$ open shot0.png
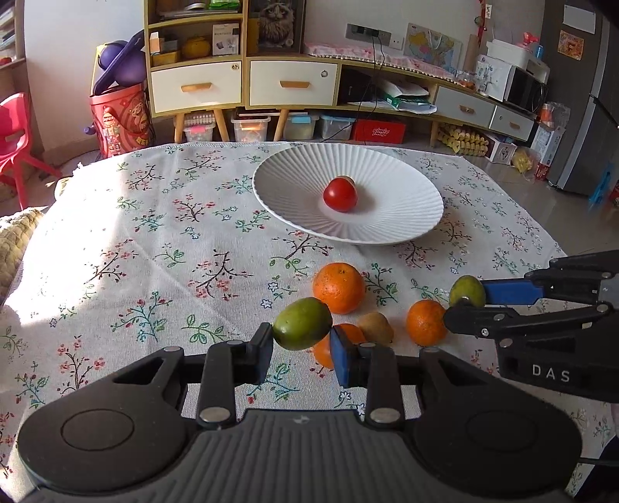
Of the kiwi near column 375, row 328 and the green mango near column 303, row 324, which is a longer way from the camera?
the kiwi

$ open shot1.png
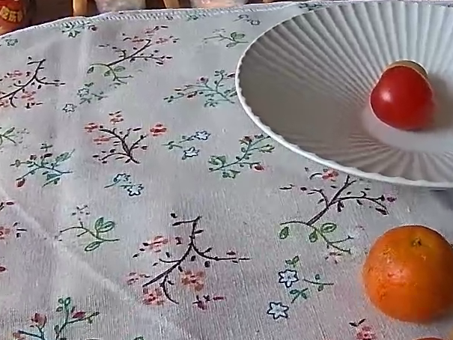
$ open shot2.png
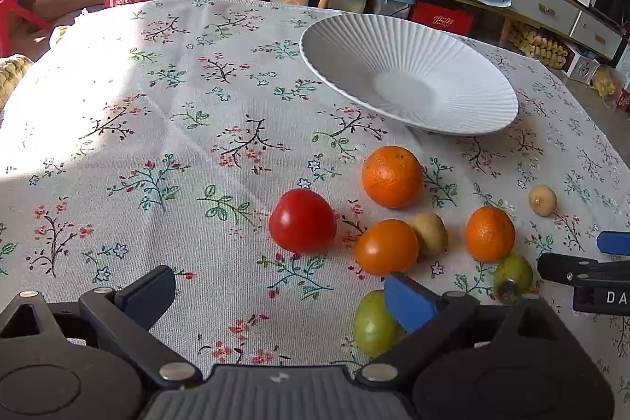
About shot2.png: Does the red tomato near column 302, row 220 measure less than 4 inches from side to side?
yes

